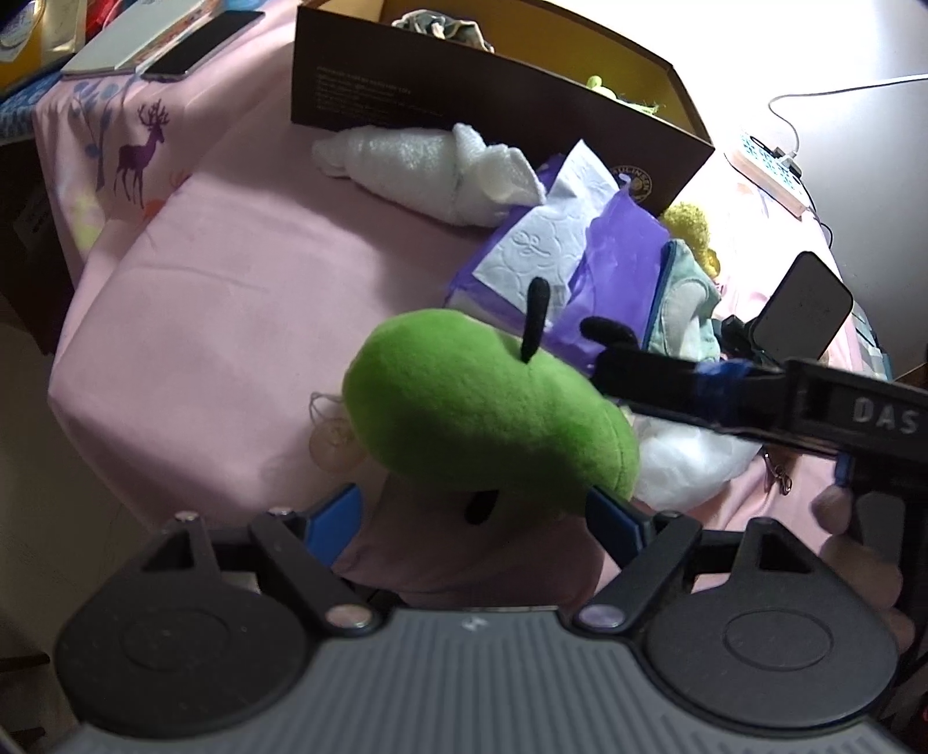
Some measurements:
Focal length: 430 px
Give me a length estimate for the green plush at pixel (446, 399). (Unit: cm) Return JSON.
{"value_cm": 12.3}
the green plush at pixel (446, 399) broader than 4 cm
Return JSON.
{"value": true}
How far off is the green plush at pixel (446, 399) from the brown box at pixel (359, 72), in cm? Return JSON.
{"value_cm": 24.6}
